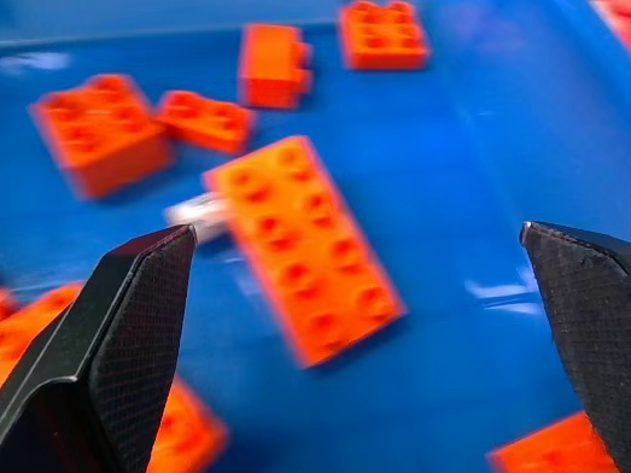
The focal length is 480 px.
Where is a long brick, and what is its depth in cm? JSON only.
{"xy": [302, 244], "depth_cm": 14.2}
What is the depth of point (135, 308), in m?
0.072
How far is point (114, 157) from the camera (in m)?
0.154
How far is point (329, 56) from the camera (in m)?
0.206
